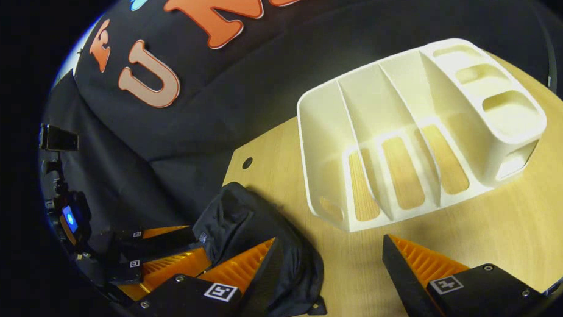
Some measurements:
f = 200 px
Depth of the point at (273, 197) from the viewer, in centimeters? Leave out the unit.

51

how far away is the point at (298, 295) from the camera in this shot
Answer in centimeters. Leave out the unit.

25

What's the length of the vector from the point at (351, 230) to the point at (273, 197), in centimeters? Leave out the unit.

25

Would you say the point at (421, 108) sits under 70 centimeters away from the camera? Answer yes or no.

Yes.

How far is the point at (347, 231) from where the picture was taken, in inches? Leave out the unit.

12

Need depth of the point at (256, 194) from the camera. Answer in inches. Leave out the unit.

21

